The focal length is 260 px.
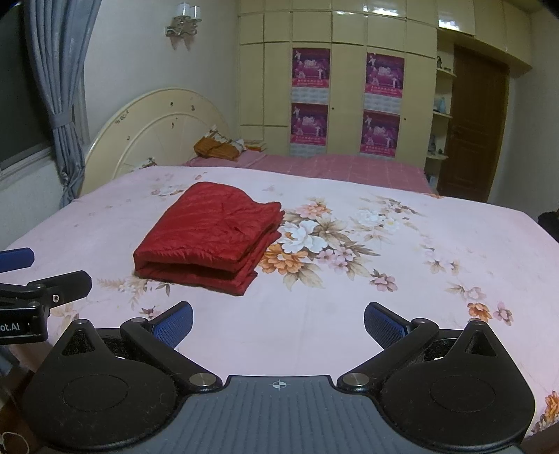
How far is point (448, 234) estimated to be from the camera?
0.64 meters

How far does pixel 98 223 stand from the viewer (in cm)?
61.6

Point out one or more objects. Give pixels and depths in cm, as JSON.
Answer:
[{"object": "bedspread", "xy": [384, 244], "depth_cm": 59.1}, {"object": "jacket", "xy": [213, 234], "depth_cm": 45.0}]

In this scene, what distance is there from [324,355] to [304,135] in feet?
8.65

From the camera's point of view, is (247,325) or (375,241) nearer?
(247,325)

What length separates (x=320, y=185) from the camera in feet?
2.99

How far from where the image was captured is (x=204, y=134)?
2.06 metres

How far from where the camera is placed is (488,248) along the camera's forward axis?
576 millimetres

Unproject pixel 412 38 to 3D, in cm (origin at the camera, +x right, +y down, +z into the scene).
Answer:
(125.4, -195.6, 174.5)

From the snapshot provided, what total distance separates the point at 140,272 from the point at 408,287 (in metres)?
0.50

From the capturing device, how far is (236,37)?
209.3cm

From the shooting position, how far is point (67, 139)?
2.708ft

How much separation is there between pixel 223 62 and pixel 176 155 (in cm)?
113.7

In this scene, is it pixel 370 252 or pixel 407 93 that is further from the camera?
pixel 407 93

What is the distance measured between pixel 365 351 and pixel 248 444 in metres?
0.34

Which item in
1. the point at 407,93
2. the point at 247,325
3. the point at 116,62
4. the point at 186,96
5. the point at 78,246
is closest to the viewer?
the point at 247,325

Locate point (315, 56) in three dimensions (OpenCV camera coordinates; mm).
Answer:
(326, -1824, 2135)

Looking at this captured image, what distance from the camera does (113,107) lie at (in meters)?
1.13
